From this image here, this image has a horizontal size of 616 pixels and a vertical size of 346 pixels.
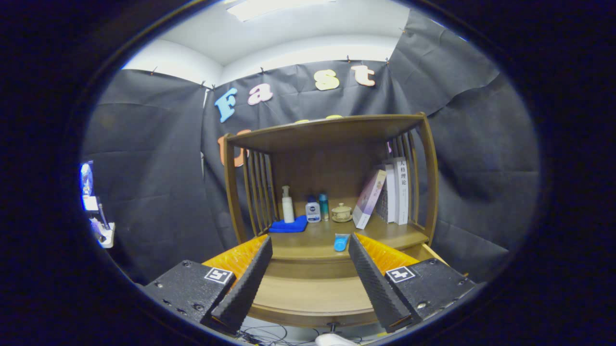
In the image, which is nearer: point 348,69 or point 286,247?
point 286,247

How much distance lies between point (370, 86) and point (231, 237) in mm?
1796

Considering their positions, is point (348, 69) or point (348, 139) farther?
point (348, 69)

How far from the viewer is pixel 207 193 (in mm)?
1013

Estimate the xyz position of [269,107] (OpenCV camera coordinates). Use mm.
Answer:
(-338, -613, 1075)

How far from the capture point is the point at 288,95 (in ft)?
3.518

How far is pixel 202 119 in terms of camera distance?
101.8cm

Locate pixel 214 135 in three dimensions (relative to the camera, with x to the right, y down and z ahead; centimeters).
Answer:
(-79.6, -37.6, 104.2)

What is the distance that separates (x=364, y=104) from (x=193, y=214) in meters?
1.578

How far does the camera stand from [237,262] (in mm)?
83

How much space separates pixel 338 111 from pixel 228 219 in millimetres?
1252

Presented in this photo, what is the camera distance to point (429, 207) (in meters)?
0.314

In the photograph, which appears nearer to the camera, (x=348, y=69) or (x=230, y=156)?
(x=230, y=156)

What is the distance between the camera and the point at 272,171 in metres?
0.680

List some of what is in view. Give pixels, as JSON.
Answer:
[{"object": "open drawer", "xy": [308, 293]}]

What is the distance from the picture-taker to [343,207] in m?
0.614

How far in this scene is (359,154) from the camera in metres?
0.663

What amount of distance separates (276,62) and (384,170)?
5.159 ft
